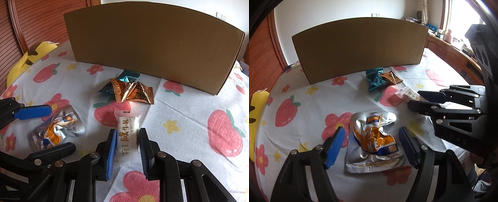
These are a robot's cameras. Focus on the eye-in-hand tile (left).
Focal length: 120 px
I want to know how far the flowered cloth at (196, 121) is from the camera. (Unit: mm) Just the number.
131
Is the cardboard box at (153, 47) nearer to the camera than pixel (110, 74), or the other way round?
cardboard box at (153, 47)
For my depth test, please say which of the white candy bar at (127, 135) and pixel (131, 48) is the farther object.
pixel (131, 48)
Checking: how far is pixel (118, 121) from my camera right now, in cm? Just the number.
12.4
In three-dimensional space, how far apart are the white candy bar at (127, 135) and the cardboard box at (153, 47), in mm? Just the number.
125
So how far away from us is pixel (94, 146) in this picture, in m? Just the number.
0.120
